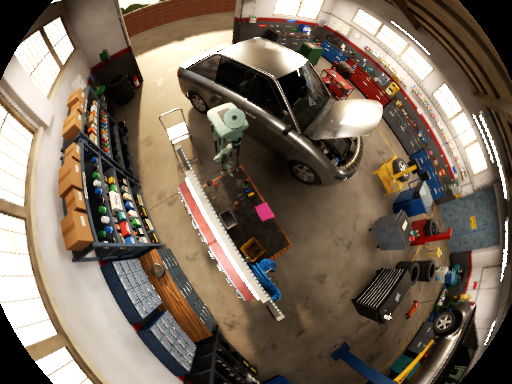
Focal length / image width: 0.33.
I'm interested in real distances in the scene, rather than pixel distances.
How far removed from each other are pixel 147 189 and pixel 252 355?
3.82 meters

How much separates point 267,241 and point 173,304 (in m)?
1.58

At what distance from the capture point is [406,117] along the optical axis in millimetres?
3720

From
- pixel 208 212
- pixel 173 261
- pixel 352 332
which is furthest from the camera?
pixel 352 332

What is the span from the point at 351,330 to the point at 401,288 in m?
1.54

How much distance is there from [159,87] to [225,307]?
5.45 meters

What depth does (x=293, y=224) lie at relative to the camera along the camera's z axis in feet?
9.88

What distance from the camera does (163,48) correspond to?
413.5 cm

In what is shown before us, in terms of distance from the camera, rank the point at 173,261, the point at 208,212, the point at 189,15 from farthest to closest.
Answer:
the point at 189,15, the point at 173,261, the point at 208,212

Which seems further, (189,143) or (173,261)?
(189,143)

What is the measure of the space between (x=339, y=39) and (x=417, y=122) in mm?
4617

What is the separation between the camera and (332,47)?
4515 mm

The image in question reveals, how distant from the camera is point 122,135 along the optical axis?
2.94 m

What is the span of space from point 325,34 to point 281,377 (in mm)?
11449

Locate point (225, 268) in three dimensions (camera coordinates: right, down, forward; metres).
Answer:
(-0.296, 0.743, 1.501)

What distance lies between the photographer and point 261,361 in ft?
6.92

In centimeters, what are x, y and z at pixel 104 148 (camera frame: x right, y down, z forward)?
(-222.4, -63.9, 170.1)

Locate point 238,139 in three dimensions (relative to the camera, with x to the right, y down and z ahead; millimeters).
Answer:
(-220, -659, 2034)

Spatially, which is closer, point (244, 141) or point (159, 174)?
point (159, 174)

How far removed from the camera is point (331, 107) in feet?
8.74

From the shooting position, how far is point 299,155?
2608 mm

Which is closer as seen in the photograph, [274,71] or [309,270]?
[274,71]

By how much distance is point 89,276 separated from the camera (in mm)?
898
